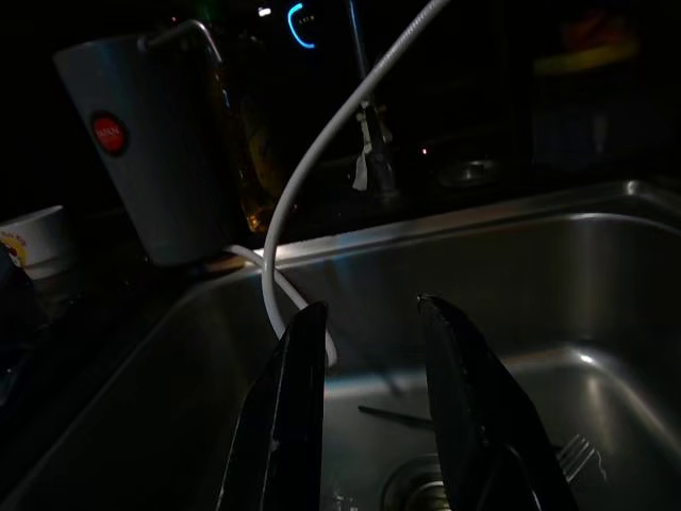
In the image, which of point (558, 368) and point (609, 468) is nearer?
point (609, 468)

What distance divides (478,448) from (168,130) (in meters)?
0.482

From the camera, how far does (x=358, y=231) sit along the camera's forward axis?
521 mm

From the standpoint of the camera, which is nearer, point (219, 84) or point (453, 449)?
point (453, 449)

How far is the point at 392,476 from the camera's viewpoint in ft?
1.480

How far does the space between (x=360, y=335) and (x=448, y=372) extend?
18.45 inches

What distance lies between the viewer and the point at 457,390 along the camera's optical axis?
74 mm

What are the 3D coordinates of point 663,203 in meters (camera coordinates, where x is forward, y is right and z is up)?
(0.419, 0.315, 0.039)

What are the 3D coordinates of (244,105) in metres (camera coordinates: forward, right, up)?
(0.507, -0.113, 0.163)

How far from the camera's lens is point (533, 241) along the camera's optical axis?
1.548 ft

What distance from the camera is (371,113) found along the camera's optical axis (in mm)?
496

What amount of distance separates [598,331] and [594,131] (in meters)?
0.223

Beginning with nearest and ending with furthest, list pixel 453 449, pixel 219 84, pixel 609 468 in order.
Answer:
pixel 453 449 → pixel 609 468 → pixel 219 84

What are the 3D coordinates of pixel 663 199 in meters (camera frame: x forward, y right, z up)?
(0.423, 0.318, 0.044)

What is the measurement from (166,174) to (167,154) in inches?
0.83

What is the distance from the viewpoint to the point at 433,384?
0.301 ft

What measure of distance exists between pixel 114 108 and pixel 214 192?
13.4 cm

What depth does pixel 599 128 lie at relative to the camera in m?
0.480

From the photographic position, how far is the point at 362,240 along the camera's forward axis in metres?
0.512

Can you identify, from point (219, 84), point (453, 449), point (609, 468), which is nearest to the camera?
point (453, 449)

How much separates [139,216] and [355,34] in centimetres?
32.3

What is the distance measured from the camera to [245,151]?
1.703 ft

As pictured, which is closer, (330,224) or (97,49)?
(97,49)
